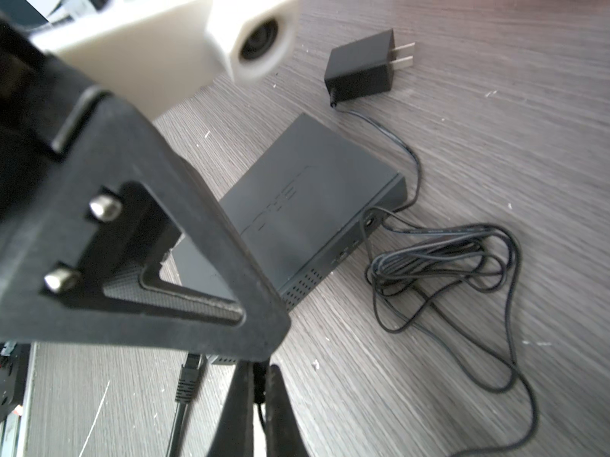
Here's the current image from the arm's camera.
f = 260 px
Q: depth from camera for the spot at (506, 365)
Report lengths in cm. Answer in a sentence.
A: In camera coordinates, the spot at (506, 365) has a depth of 13cm.
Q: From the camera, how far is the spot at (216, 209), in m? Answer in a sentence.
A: The distance between the lens and the spot at (216, 209) is 0.08m.
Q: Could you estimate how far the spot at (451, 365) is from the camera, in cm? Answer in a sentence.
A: The spot at (451, 365) appears at a camera distance of 13cm.
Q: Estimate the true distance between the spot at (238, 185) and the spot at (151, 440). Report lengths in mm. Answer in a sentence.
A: The direct distance between the spot at (238, 185) and the spot at (151, 440) works out to 194mm.
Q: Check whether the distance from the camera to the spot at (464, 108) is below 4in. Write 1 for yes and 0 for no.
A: 0
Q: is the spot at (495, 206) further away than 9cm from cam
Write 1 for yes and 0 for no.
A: 1
